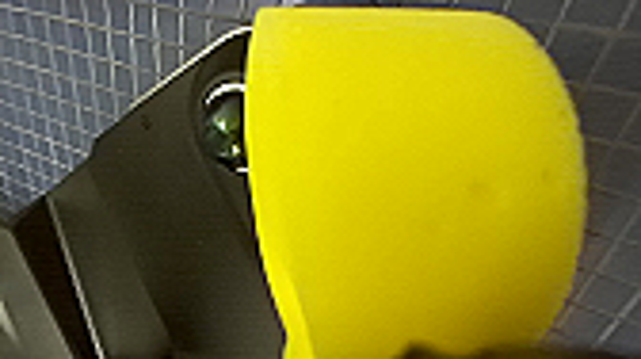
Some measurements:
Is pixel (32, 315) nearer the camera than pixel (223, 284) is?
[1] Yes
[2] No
2
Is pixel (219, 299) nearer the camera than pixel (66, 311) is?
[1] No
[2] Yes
2
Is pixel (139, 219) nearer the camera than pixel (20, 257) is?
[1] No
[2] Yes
2
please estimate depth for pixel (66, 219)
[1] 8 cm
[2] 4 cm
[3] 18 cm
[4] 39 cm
4
